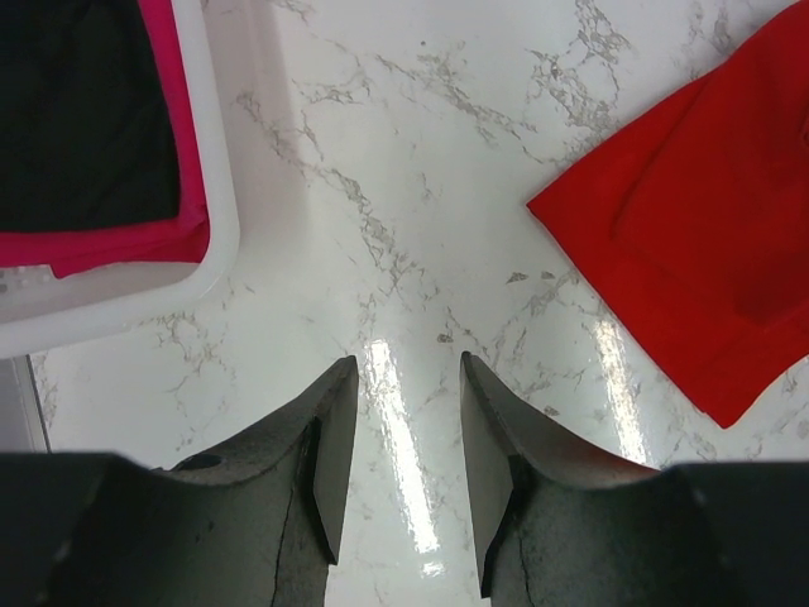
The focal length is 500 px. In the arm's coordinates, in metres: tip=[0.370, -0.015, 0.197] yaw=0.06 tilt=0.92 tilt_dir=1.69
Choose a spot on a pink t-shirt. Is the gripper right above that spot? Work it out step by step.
Pink t-shirt: pixel (127, 239)
Where the gripper would land: (431, 344)
Error right in the image ≈ -0.194 m
Error up in the image ≈ 0.069 m
Image right, in the arm's axes = (cos(yaw), sin(yaw)) = (cos(0.06), sin(0.06)) = (0.998, 0.060)
Image up, in the arm's axes = (-sin(yaw), cos(yaw)) = (-0.060, 0.998)
Move = error right * image right + error up * image up = -0.194 * (0.998, 0.060) + 0.069 * (-0.060, 0.998) = (-0.198, 0.057) m
Target = tip + move = (0.370, -0.015) + (-0.198, 0.057) = (0.172, 0.042) m
Length of the move = sqrt((-0.198)^2 + 0.057^2) = 0.206 m
Lined up (within 0.02 m)? 0.206 >= 0.02, so no
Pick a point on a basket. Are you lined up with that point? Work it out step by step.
Basket: pixel (223, 166)
Where the gripper would land: (431, 344)
Error right in the image ≈ -0.095 m
Error up in the image ≈ 0.089 m
Image right, in the arm's axes = (cos(yaw), sin(yaw)) = (cos(0.06), sin(0.06)) = (0.998, 0.060)
Image up, in the arm's axes = (-sin(yaw), cos(yaw)) = (-0.060, 0.998)
Move = error right * image right + error up * image up = -0.095 * (0.998, 0.060) + 0.089 * (-0.060, 0.998) = (-0.100, 0.083) m
Target = tip + move = (0.370, -0.015) + (-0.100, 0.083) = (0.270, 0.068) m
Length of the move = sqrt((-0.100)^2 + 0.083^2) = 0.130 m
Lined up (within 0.02 m)? 0.130 >= 0.02, so no
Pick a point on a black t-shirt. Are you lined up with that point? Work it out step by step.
Black t-shirt: pixel (89, 114)
Where the gripper would land: (431, 344)
Error right in the image ≈ -0.203 m
Error up in the image ≈ 0.140 m
Image right, in the arm's axes = (cos(yaw), sin(yaw)) = (cos(0.06), sin(0.06)) = (0.998, 0.060)
Image up, in the arm's axes = (-sin(yaw), cos(yaw)) = (-0.060, 0.998)
Move = error right * image right + error up * image up = -0.203 * (0.998, 0.060) + 0.140 * (-0.060, 0.998) = (-0.211, 0.128) m
Target = tip + move = (0.370, -0.015) + (-0.211, 0.128) = (0.159, 0.113) m
Length of the move = sqrt((-0.211)^2 + 0.128^2) = 0.247 m
Lined up (within 0.02 m)? 0.247 >= 0.02, so no
